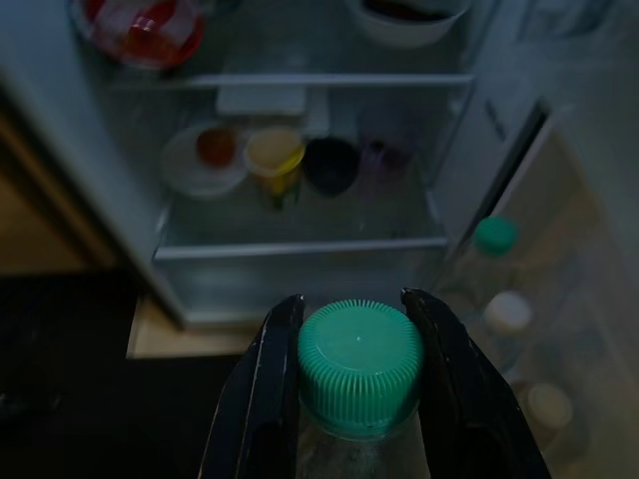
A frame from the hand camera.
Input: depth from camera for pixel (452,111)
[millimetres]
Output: 544mm or so.
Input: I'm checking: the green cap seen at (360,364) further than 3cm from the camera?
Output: yep
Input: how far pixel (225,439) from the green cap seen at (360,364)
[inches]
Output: Straight line: 1.2in.
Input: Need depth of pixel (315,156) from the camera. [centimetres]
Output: It's 61.3cm away.
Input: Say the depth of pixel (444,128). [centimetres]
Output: 57.5cm.
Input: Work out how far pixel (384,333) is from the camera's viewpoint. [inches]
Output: Close to 3.5in.
